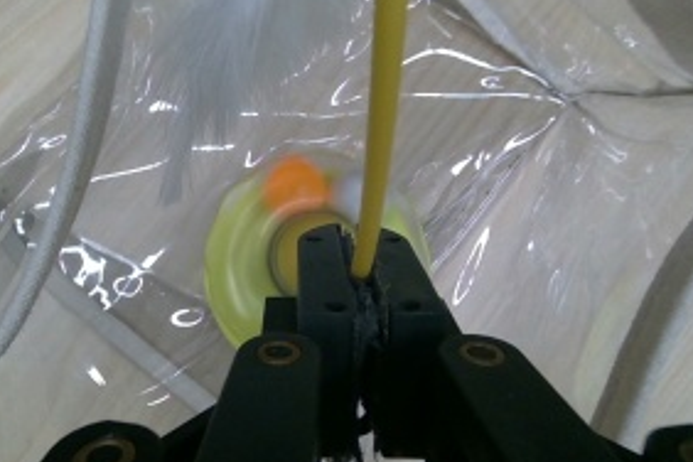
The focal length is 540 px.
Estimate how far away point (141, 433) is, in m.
0.062
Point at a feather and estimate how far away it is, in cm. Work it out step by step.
Pixel: (271, 3)
Edges: (189, 0), (277, 86)
Size in pixels = sqrt((277 - 189)**2 + (86 - 0)**2) = 123 px
Real size ~ 6.3 cm
Depth = focal length * real size / size in pixels = 540 * 6.3 / 123 = 27.7 cm
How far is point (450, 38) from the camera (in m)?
0.277
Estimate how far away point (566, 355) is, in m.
0.270
